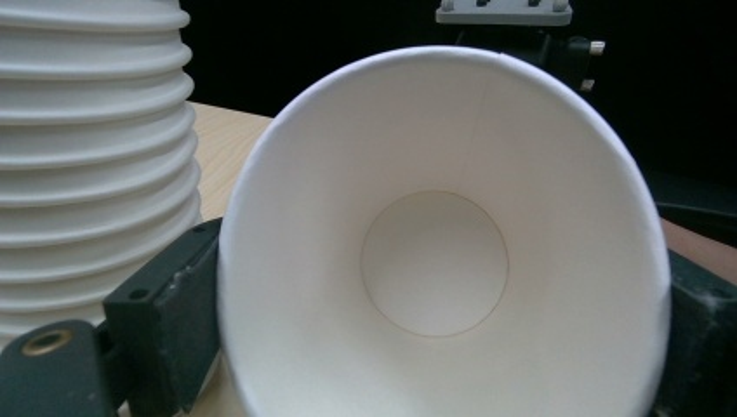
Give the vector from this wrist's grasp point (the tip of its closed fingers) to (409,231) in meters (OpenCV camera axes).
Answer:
(0.003, 0.000, 0.008)

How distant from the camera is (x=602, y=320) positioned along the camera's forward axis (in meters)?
0.07

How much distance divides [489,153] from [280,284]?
0.06m

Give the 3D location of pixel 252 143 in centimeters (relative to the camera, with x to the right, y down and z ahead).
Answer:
(-14.4, -8.2, 46.9)

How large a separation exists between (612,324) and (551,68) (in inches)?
5.20

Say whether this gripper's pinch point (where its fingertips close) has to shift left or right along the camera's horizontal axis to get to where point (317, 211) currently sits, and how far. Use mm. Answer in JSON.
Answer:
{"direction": "left", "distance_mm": 22}

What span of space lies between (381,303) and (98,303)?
0.322ft

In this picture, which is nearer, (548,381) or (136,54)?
(548,381)

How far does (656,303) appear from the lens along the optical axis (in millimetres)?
59

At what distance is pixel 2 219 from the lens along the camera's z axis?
0.351 ft

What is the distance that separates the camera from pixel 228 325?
73 millimetres

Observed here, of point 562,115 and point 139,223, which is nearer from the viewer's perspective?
point 562,115

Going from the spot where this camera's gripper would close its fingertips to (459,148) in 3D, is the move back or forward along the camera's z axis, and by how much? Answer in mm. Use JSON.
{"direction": "back", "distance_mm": 24}

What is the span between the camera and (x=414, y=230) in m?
0.12

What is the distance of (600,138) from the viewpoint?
0.209 feet

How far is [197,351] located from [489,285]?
0.265 ft

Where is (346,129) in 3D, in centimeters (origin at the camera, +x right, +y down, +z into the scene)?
(-0.5, -1.7, 8.0)

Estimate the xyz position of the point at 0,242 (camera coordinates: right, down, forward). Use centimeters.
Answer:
(-10.5, 1.0, 10.7)

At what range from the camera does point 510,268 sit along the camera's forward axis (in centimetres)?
10.6

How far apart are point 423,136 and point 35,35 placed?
0.10 m

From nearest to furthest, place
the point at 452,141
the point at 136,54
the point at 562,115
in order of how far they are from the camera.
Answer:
the point at 562,115, the point at 452,141, the point at 136,54

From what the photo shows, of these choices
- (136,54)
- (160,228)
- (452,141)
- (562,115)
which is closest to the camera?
(562,115)

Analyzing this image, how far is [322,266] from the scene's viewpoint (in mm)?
101

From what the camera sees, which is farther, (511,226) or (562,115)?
(511,226)

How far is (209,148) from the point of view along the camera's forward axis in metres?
0.44

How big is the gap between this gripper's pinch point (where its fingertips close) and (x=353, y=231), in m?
0.01
